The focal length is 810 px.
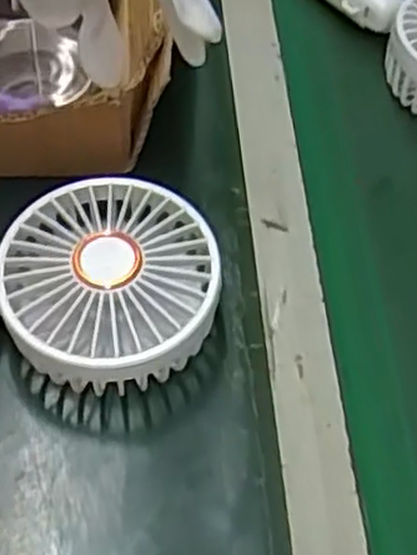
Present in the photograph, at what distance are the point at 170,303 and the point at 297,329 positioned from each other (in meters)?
0.080

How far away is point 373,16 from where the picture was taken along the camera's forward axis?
0.479m

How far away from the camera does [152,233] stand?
0.334 metres

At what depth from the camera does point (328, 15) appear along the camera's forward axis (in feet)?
1.678

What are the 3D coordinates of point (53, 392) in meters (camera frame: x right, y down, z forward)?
(-0.066, 0.049, 0.346)

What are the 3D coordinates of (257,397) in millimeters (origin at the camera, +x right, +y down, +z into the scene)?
(21, 51, 347)

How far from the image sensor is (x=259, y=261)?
1.264ft

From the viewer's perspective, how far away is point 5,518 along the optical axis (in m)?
0.310

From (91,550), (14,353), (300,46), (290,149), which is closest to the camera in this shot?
(91,550)

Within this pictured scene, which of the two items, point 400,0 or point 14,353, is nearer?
point 14,353

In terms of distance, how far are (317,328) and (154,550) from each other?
12.5 centimetres

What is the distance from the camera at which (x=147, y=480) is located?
32.5 centimetres

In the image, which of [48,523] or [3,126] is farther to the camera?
[3,126]

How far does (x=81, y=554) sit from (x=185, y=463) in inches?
2.07

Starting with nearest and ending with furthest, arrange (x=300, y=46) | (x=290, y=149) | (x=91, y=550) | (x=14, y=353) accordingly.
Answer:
1. (x=91, y=550)
2. (x=14, y=353)
3. (x=290, y=149)
4. (x=300, y=46)

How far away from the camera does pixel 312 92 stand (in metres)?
0.498

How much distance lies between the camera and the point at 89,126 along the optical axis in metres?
0.362

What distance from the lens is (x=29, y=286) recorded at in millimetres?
317

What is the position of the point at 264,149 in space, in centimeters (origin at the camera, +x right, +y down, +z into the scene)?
(3.0, -6.9, 43.2)

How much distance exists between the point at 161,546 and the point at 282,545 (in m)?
0.047

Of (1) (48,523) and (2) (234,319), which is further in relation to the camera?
(2) (234,319)

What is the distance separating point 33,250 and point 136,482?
10.1 centimetres

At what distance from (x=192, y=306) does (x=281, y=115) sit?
0.169 m
